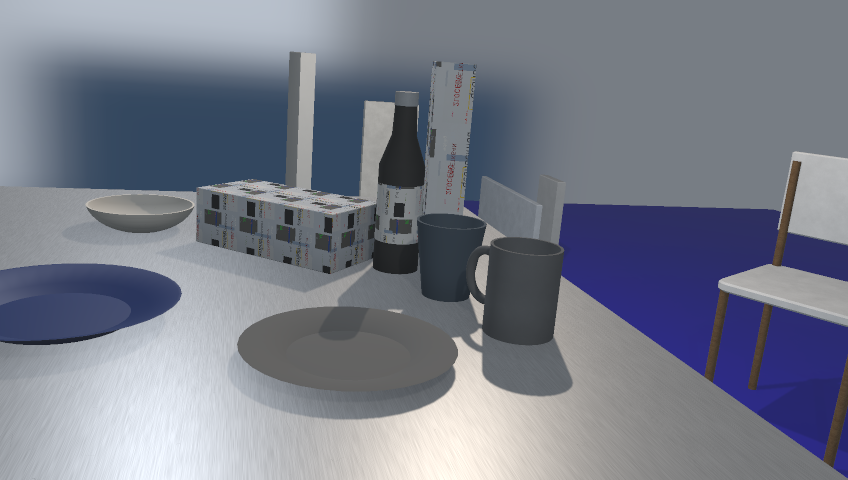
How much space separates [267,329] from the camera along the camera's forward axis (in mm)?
689

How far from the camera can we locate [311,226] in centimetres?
91.8

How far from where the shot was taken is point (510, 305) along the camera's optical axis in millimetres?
726

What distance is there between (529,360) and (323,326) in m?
0.205

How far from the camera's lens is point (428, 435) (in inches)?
21.31

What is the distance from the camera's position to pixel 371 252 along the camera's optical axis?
3.274 feet

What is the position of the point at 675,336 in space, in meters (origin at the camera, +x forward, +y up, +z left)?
(3.069, -0.408, -1.064)

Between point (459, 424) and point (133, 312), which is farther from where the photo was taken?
point (133, 312)

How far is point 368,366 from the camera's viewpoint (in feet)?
2.112

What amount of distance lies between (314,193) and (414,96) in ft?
0.717

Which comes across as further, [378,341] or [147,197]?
[147,197]

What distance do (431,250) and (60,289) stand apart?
1.315ft

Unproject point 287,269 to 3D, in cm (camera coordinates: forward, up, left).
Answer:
(92.4, -3.8, 17.4)

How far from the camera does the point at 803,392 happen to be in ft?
8.534

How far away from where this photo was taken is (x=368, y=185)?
4071mm

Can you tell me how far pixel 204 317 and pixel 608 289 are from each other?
3.153 metres

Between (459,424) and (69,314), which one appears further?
(69,314)
